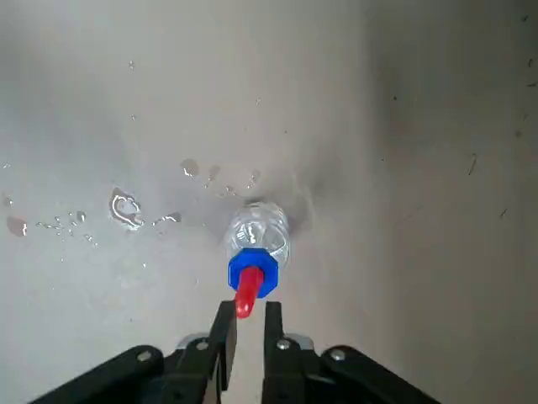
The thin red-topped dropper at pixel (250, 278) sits 21cm from the camera.
